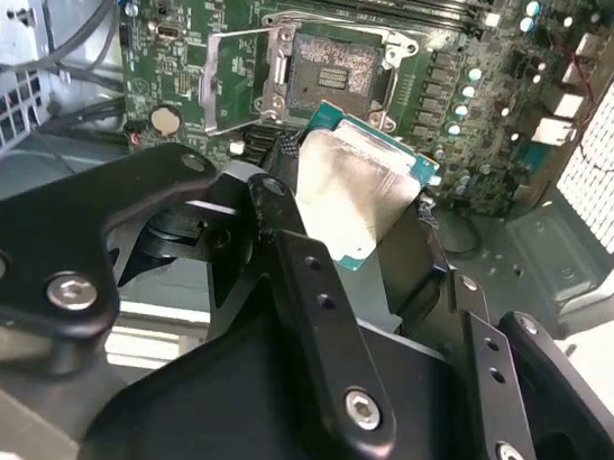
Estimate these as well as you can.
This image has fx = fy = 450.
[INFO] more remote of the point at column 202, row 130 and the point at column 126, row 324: the point at column 202, row 130
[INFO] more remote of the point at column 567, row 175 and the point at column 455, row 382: the point at column 567, row 175
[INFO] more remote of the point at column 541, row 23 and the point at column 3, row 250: the point at column 541, row 23
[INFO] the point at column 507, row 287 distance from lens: 28.8cm
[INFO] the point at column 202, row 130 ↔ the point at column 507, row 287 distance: 23.9cm
